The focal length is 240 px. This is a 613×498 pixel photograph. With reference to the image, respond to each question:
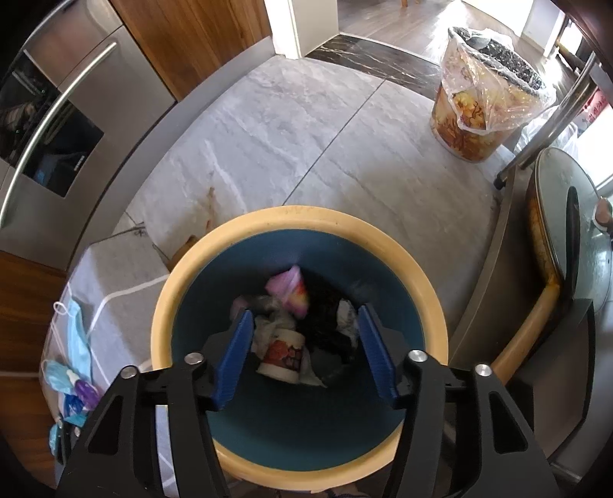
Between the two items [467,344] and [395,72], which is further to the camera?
[395,72]

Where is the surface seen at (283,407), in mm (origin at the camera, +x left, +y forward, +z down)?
(31, 276, 212)

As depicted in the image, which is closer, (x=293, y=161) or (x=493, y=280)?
(x=493, y=280)

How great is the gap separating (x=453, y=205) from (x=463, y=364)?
33.5cm

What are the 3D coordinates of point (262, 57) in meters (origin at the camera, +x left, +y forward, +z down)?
(0.156, 0.613, -0.698)

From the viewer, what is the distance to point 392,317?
0.693 ft

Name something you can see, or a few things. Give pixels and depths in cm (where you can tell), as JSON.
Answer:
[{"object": "grey cloth", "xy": [111, 276], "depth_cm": 25.5}, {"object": "lined waste basket", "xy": [487, 96]}, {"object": "lidded pan", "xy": [567, 245]}, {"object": "pink wrapper", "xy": [289, 289]}]

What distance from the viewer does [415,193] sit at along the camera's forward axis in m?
0.457

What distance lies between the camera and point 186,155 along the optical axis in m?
0.555

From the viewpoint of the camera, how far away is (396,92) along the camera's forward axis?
1.764ft

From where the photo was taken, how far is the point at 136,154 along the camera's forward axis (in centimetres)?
48.0

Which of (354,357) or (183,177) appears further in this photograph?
(183,177)

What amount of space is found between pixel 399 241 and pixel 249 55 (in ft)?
2.463

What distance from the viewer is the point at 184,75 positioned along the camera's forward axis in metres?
0.442

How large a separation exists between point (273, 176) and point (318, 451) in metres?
0.500

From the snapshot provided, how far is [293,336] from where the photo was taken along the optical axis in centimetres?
35.0

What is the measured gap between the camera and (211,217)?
0.497m

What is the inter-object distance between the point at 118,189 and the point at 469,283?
2.945 ft
